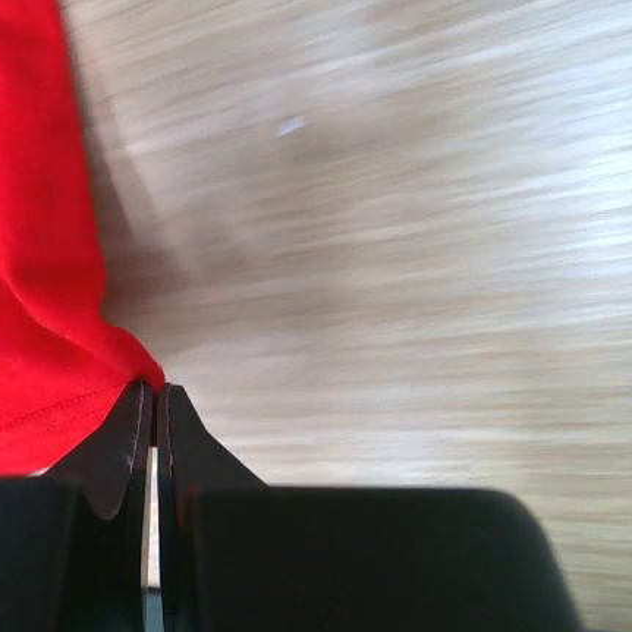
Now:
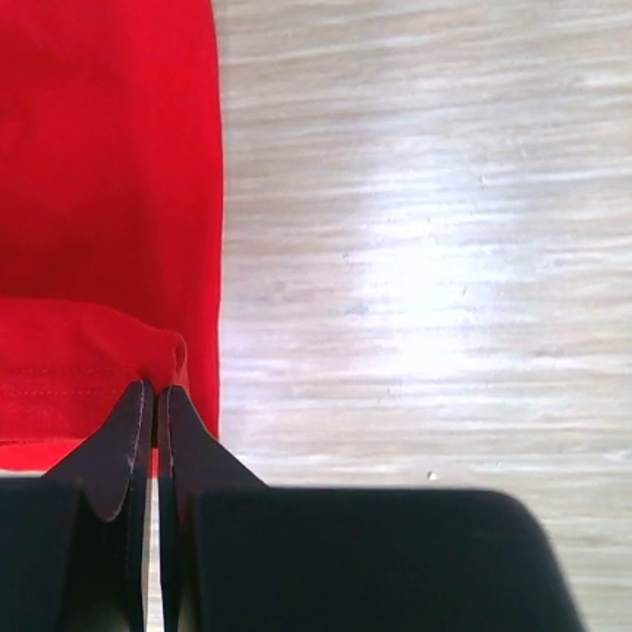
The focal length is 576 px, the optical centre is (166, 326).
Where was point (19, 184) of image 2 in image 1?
out of view
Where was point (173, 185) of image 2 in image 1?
out of view
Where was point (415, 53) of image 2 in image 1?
out of view
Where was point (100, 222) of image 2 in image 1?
out of view
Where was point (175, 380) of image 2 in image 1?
moved
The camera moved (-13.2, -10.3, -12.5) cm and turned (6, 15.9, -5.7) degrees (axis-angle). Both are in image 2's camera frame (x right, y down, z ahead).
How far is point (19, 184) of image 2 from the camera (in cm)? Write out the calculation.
Match in image 1: out of view, so can't triangulate
Depth ≈ 24.5 cm
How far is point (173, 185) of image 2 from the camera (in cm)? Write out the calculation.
Match in image 1: out of view, so can't triangulate
Depth ≈ 23.7 cm
